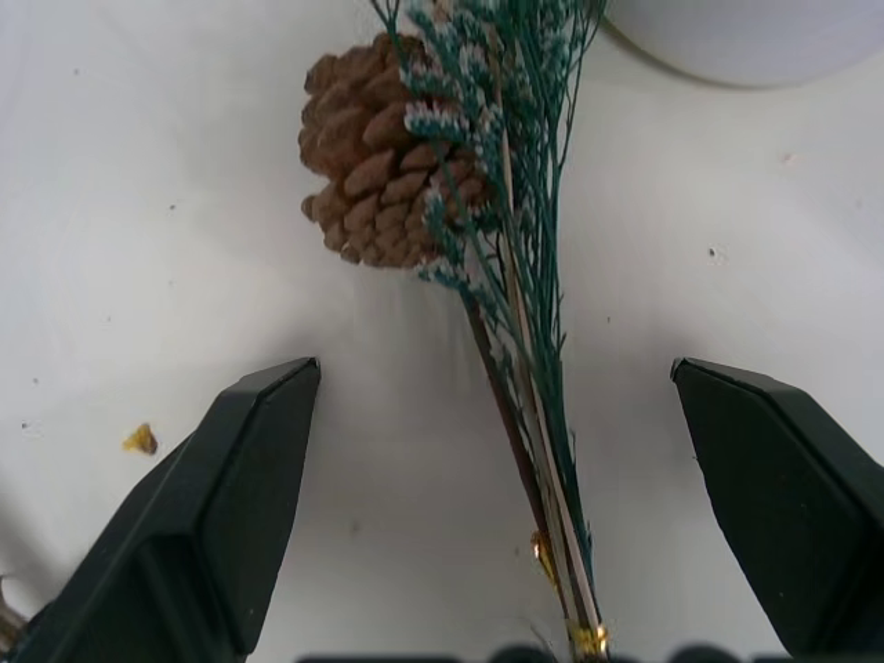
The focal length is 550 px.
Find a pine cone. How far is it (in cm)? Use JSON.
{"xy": [354, 138], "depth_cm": 8.8}
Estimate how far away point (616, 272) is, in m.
0.110
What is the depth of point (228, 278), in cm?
10.8
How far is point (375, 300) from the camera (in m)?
0.108
